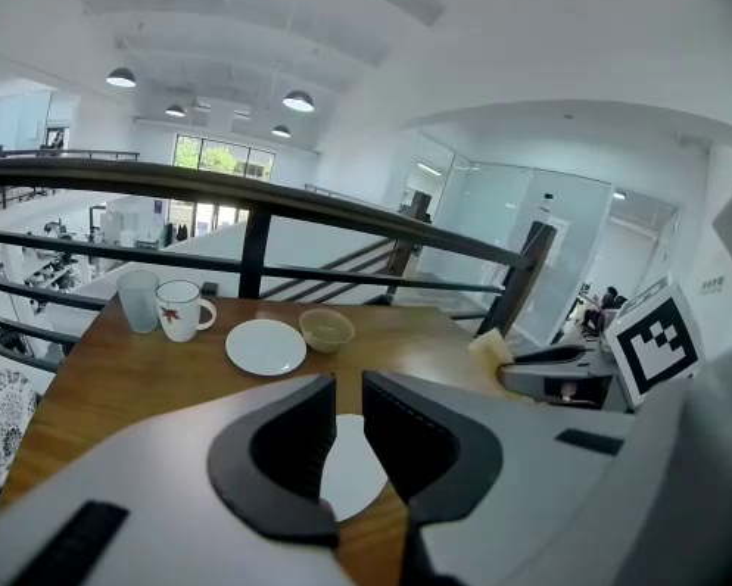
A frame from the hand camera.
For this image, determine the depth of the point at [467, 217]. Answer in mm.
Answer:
Looks like 4131 mm.
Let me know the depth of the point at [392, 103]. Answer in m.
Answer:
That's 2.516 m.
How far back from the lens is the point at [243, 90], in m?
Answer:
3.092 m from the camera.
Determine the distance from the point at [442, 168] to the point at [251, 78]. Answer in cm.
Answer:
Around 411.1 cm, point to point.
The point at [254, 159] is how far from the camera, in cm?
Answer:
Estimated at 416.6 cm.
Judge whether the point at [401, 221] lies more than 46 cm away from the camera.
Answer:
Yes
